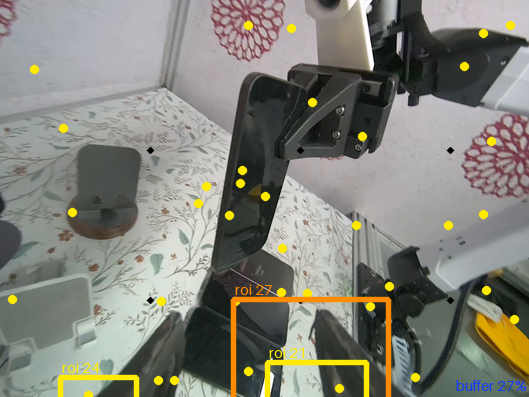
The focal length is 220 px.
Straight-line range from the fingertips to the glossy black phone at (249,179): 9.8 cm.
